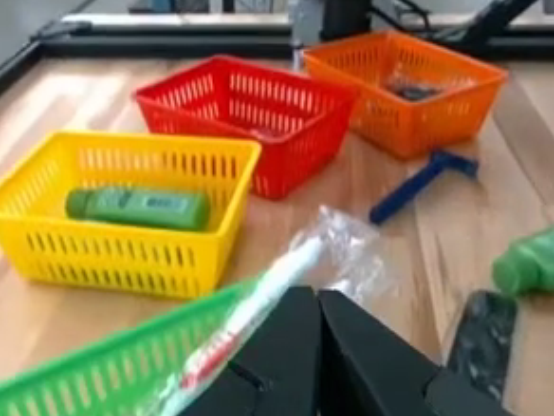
Query: Depth reading at point (283, 302) (cm)?
Result: ~9.8 centimetres
Query: Please report the distance between the lens and point (260, 33). Give it in cm.
Result: ~76.3 centimetres
Query: For this photo, is point (501, 361) or point (509, 137) closer to the camera?
Result: point (501, 361)
Query: Could you estimate how far point (336, 232) is from the camera (cm)?
Result: ~28.7 centimetres
Query: Looking at this photo, what's the depth of point (4, 122) (cm)?
Result: ~59.4 centimetres
Query: Not the pixel distance, the real one: how far is point (509, 137) from point (260, 33) (cm)?
Result: ~34.8 centimetres
